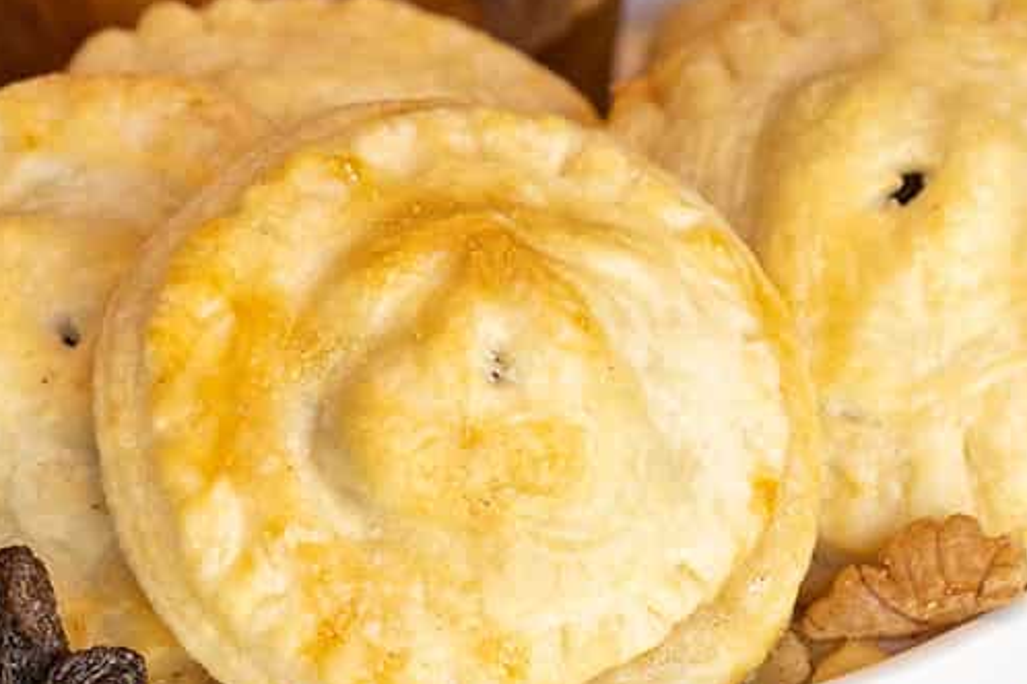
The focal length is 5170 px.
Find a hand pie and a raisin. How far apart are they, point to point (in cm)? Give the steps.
Hand pie: at (458, 433), depth ≈ 44.4 cm
Raisin: at (21, 631), depth ≈ 44.8 cm
Difference across the image ≈ 4.1 cm
Depth difference = 44.8 − 44.4 = 0.4 cm
Distance = √(difference across the image² + depth difference²) = √(4.1² + 0.4²) = 4.1 cm
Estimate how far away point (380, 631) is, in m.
0.442
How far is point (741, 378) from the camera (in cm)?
45.2
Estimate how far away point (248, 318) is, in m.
0.451
